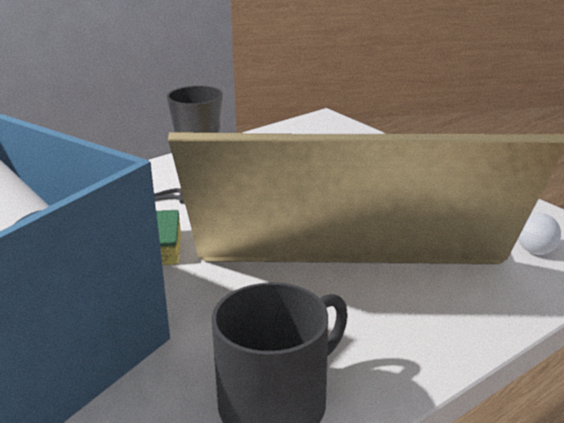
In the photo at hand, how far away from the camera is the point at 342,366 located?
580 millimetres

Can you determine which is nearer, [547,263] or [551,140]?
[551,140]

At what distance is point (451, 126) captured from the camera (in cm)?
341.3

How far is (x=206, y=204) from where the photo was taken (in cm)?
63.1

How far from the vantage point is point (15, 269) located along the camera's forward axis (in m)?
0.451

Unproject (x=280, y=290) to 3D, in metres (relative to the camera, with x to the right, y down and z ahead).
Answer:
(-0.001, 0.060, 0.540)

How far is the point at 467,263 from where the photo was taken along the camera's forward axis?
709mm

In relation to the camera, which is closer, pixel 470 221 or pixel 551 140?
pixel 551 140

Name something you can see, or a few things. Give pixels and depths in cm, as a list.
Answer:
- ball (540, 233): 70.1 cm
- laptop (361, 195): 61.2 cm

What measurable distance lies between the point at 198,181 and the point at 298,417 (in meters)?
0.215

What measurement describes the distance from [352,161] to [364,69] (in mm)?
2917

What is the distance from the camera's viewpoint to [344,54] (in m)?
3.345

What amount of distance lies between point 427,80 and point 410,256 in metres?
2.914

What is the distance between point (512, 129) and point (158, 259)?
10.092ft

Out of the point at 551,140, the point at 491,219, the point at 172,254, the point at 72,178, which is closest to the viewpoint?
the point at 551,140

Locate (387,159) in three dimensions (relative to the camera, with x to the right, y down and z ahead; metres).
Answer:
(0.085, -0.042, 0.567)

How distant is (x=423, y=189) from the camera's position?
1.979 feet

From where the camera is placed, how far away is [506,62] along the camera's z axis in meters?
3.483
